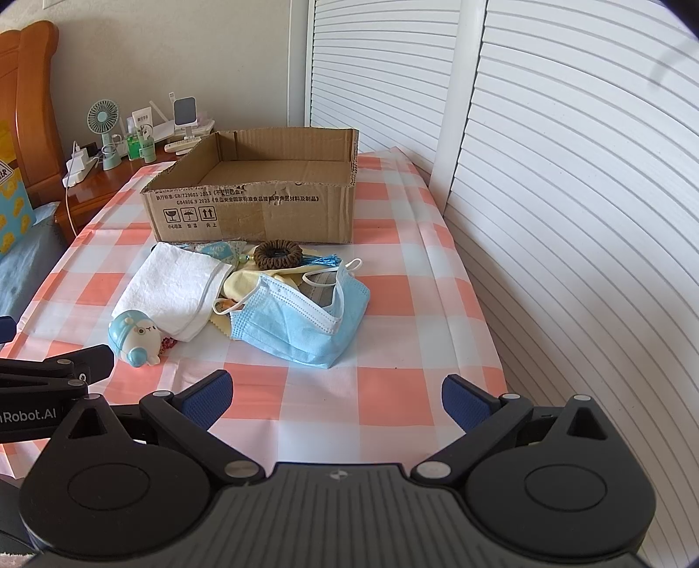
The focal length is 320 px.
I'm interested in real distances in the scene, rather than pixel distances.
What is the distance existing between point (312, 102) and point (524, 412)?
1159 millimetres

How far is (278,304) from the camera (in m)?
0.264

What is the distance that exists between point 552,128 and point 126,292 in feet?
1.675

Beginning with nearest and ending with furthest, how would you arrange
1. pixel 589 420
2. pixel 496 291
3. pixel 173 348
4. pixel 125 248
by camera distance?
1. pixel 589 420
2. pixel 173 348
3. pixel 125 248
4. pixel 496 291

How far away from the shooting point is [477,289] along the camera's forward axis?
49.5 centimetres

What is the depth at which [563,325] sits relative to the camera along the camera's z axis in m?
0.346

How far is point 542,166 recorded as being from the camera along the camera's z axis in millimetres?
312

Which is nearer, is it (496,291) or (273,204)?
(273,204)

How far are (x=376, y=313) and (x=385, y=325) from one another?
0.65 inches

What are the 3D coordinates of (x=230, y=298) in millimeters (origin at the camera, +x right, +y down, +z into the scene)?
(-103, -2, 299)

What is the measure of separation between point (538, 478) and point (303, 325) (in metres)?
0.211

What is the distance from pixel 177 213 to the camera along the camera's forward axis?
1.123 ft

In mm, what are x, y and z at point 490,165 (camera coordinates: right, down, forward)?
(212, -187, 391)

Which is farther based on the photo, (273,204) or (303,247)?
(303,247)

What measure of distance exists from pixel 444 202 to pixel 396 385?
36.7 centimetres

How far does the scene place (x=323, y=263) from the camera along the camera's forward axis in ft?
1.045

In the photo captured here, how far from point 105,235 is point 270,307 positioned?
1.101 ft

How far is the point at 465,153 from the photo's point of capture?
42.7 centimetres

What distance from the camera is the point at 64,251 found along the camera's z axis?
61.6 cm

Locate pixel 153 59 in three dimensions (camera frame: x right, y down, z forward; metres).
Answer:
(-0.592, -0.771, 0.702)

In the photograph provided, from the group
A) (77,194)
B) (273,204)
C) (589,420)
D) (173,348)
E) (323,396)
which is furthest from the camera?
(77,194)

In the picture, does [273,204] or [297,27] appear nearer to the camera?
[273,204]

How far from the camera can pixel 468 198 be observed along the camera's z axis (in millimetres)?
455
